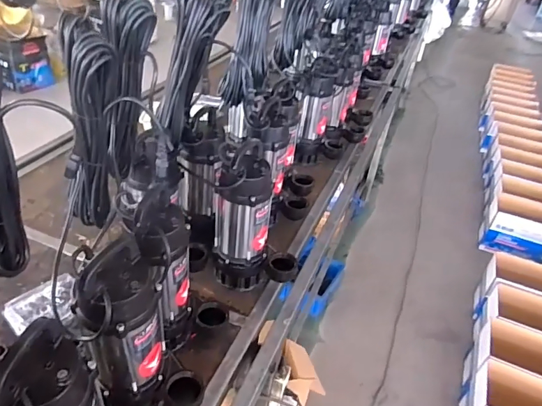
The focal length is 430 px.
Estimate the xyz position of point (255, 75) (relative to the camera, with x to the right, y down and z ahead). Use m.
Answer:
(-0.050, -0.390, 1.330)

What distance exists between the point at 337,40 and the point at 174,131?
1.22m

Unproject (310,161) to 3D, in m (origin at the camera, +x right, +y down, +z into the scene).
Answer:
(0.147, -0.155, 1.632)

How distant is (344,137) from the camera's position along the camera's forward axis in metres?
1.75

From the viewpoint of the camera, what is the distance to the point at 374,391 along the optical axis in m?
1.81

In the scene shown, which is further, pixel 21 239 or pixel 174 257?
pixel 174 257

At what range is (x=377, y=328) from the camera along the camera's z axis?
2053mm

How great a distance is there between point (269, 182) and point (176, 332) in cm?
38.4

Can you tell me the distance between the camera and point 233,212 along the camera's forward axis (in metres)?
1.00

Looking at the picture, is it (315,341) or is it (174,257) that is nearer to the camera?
(174,257)

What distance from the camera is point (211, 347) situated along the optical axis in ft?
3.09

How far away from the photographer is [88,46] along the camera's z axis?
2.033ft

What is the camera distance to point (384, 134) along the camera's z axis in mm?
2513

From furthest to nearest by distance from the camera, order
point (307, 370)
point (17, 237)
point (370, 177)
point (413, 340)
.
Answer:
point (370, 177)
point (413, 340)
point (307, 370)
point (17, 237)

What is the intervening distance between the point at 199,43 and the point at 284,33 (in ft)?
2.07

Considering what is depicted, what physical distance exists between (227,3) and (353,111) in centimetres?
108.0

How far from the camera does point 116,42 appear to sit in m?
0.71

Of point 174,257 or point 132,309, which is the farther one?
point 174,257

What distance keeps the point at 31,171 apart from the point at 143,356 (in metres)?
0.95

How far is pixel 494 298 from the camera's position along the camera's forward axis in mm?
2055

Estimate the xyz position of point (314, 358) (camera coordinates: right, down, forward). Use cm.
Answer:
(19.0, 70.1, 188.3)

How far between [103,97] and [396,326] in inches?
71.31

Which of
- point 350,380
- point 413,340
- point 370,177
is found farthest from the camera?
point 370,177
